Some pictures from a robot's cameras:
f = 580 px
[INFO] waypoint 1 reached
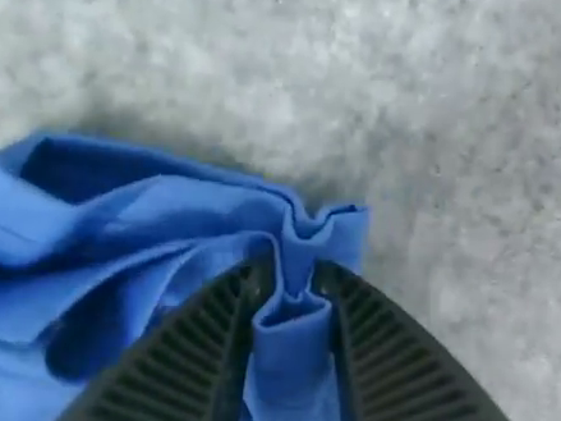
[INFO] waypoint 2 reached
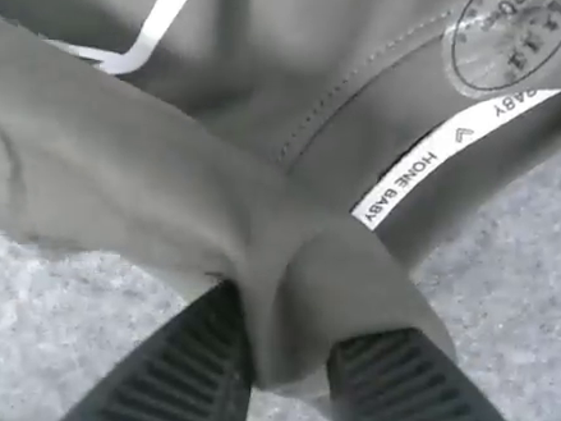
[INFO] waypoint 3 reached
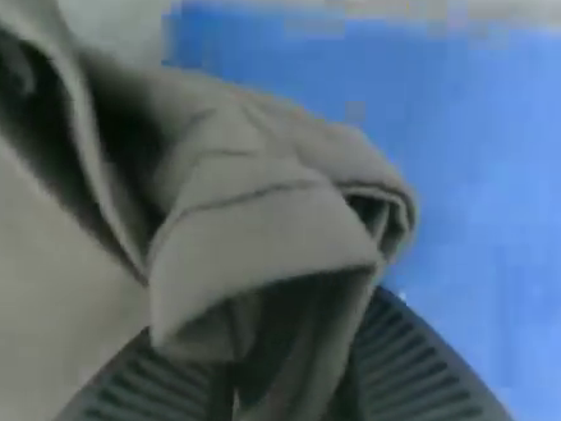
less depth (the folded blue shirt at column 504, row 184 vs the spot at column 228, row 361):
the spot at column 228, row 361
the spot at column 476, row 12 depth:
8.2 inches
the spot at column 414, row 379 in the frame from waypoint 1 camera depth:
3.8 inches
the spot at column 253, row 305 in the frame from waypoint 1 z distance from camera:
4.8 inches
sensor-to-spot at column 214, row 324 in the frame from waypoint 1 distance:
4.3 inches
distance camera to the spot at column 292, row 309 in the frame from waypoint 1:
5.1 inches
